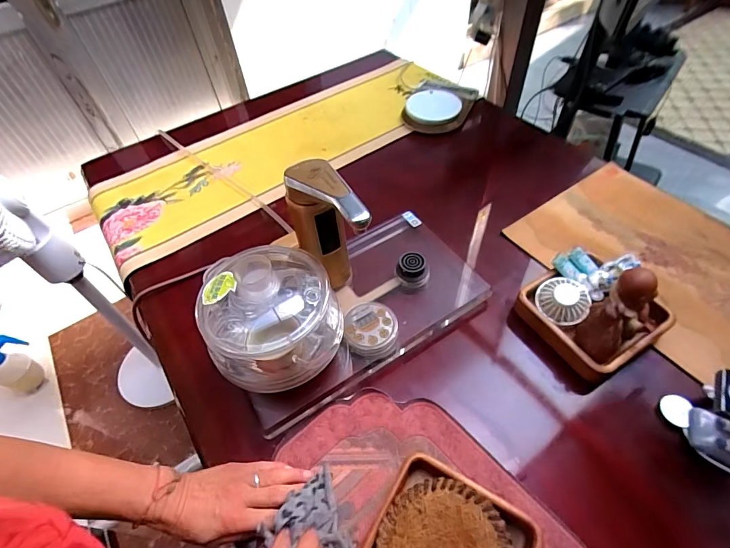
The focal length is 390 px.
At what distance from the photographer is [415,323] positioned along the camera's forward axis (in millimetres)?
552

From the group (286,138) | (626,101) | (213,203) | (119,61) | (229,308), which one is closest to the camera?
(229,308)

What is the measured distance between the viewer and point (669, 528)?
461 mm

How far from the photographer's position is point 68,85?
1.61 m

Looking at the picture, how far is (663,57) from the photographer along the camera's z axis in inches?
48.88

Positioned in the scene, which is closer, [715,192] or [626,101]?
[626,101]

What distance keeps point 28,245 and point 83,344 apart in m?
0.79

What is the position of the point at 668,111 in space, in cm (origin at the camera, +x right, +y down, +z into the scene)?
(169.8, -90.8, 217.2)

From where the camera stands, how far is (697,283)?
22.74 inches

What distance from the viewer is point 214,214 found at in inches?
29.96

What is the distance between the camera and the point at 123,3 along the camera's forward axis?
1.55 meters

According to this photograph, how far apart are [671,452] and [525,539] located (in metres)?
0.27

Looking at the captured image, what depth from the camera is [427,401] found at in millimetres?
491

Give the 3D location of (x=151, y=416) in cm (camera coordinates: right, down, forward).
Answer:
(-70.5, 46.9, 128.2)

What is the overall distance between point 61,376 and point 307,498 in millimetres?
1448

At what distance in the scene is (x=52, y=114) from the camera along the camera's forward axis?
164.6cm

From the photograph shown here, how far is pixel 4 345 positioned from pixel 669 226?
179.3 centimetres

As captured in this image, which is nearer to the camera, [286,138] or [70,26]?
[286,138]

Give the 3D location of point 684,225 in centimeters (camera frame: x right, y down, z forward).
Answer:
(52.5, -8.0, 63.7)

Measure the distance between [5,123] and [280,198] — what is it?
158.9 centimetres

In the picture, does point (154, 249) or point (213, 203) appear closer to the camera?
point (154, 249)

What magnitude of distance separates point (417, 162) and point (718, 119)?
7.279ft

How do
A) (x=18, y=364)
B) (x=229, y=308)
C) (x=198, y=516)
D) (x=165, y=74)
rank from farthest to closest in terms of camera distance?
(x=165, y=74) → (x=18, y=364) → (x=229, y=308) → (x=198, y=516)
